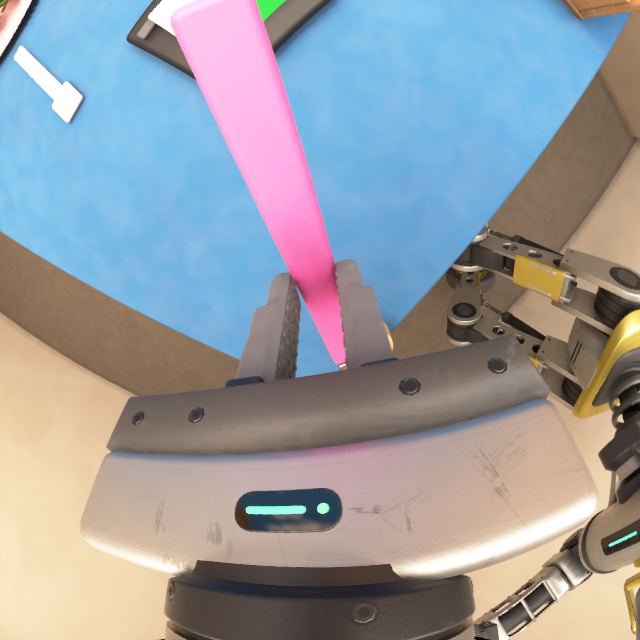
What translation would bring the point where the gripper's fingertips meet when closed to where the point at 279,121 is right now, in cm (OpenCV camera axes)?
(-1.0, -3.8, -8.0)

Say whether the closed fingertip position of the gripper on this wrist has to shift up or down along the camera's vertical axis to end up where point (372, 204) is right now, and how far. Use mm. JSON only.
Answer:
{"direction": "up", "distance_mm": 106}

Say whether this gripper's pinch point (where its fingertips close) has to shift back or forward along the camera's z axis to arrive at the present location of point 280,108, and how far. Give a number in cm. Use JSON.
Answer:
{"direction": "back", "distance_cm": 8.3}

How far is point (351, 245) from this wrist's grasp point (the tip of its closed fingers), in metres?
0.191

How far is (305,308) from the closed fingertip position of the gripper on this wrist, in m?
0.227

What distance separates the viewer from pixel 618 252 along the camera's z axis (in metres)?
0.761

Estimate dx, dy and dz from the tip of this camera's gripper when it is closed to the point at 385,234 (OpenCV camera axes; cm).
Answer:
(7.6, -7.8, 16.7)

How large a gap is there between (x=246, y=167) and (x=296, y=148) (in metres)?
0.017

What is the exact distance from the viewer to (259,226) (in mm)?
312

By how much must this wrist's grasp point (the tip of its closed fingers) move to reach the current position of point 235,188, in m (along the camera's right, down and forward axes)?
(-0.089, -0.122, 0.133)

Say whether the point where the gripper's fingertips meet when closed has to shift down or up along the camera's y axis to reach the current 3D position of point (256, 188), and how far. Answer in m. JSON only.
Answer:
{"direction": "up", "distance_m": 0.025}

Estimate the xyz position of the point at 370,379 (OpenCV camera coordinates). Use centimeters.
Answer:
(1.1, 1.3, 6.3)

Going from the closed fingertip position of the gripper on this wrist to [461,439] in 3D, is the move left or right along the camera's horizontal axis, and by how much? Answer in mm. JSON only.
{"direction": "right", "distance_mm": 26}

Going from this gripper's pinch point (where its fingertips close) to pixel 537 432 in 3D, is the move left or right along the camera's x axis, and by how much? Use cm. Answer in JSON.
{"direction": "right", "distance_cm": 4.1}

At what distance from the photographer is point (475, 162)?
26.3cm

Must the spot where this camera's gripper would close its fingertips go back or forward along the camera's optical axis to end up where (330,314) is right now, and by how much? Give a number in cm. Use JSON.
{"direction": "forward", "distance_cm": 2.6}

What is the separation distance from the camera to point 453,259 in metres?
0.336

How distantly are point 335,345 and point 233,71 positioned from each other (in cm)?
18.9

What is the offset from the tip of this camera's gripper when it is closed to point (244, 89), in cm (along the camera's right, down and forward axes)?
(-1.9, -4.3, -9.1)
